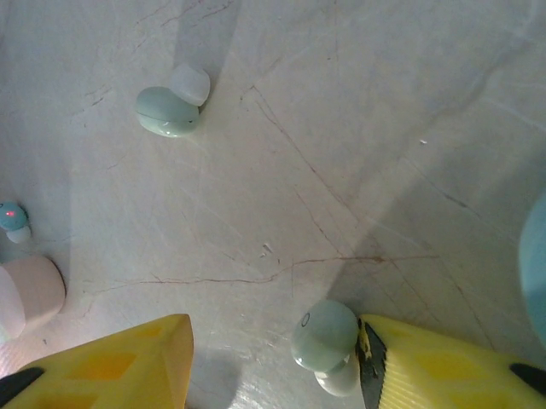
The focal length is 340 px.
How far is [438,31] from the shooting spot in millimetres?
67

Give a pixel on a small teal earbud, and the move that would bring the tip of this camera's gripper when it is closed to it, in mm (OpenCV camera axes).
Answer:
(13, 217), offset (-158, -28, 110)

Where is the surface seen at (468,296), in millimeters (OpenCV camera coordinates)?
(45, 21, 76)

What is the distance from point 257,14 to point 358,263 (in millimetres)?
72

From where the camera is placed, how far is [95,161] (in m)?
0.151

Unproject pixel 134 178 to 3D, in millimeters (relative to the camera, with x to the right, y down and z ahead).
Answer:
(-55, -11, 137)

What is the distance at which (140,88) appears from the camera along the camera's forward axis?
0.122m

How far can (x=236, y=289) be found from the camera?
4.64 inches

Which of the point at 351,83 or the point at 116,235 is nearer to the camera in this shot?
the point at 351,83

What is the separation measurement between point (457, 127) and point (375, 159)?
18mm

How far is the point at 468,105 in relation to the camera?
6.7 centimetres

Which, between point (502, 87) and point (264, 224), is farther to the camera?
point (264, 224)

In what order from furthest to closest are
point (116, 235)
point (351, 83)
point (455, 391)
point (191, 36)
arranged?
point (116, 235), point (191, 36), point (351, 83), point (455, 391)

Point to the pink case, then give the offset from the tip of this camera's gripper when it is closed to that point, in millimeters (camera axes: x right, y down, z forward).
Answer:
(30, 294), offset (-135, 15, 93)

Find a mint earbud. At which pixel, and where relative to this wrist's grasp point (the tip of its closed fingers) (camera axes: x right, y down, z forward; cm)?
(324, 336), offset (1.3, -0.1, -0.6)

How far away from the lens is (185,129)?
0.103 m

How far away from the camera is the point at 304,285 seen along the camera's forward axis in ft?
0.331

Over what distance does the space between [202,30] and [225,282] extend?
0.273ft

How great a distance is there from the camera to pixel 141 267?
0.150 metres

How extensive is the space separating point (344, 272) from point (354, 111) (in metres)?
0.043
